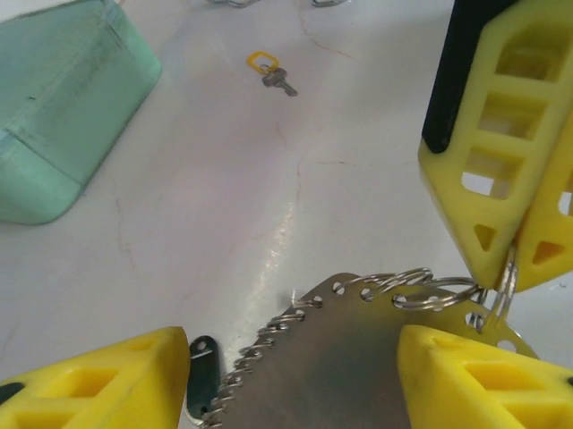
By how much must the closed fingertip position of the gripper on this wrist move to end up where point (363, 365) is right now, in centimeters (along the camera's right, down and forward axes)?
(2.2, 1.1, 1.3)

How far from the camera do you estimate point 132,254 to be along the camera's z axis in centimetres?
28.9

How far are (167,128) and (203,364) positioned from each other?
0.251 m

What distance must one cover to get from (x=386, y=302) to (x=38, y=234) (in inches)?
14.48

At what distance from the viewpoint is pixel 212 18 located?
476mm

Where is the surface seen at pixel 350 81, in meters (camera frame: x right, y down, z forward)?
(0.057, -0.119, 0.314)

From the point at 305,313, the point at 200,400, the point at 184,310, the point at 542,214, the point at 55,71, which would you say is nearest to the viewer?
the point at 542,214

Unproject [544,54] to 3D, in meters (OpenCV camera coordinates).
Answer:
(0.051, -0.031, 0.069)

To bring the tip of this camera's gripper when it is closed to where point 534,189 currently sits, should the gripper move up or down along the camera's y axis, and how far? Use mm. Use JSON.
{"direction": "up", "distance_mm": 40}

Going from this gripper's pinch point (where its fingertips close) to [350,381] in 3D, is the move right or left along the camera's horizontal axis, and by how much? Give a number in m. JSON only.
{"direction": "right", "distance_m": 0.018}

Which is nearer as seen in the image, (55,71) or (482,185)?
(482,185)

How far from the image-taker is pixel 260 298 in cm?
23.0

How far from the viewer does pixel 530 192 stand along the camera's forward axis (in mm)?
71

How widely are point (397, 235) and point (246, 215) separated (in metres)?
0.112

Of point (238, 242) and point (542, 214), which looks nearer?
point (542, 214)

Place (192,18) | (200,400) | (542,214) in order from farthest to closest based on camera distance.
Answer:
(192,18) → (200,400) → (542,214)

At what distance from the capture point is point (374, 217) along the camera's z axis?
234 millimetres

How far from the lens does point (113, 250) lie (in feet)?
0.981

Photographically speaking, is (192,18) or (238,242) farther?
(192,18)

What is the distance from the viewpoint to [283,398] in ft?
0.411

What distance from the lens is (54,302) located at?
289 mm

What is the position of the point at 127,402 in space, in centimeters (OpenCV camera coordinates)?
(-2.8, 3.4, 6.2)

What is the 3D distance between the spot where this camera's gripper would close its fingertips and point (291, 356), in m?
0.030

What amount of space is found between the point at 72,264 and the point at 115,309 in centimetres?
7.8

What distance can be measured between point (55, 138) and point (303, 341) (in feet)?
1.067

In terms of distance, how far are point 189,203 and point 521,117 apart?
0.263m

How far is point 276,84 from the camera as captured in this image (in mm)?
348
